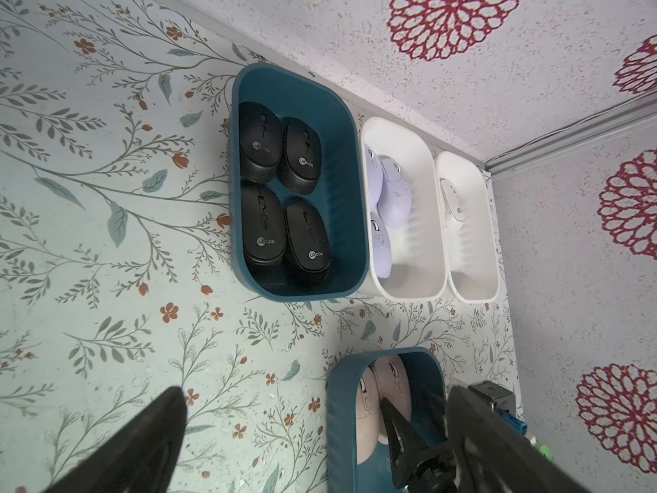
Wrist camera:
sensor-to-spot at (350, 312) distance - 38.7 centimetres
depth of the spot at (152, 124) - 28.6 centimetres
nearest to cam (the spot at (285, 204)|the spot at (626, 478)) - The spot at (285, 204)
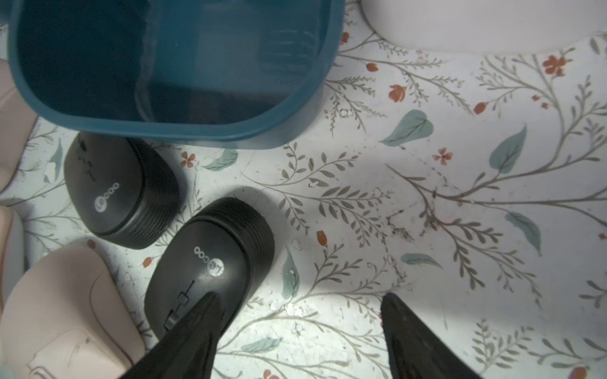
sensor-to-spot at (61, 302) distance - 13.0 centimetres
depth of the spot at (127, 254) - 16.0 centimetres
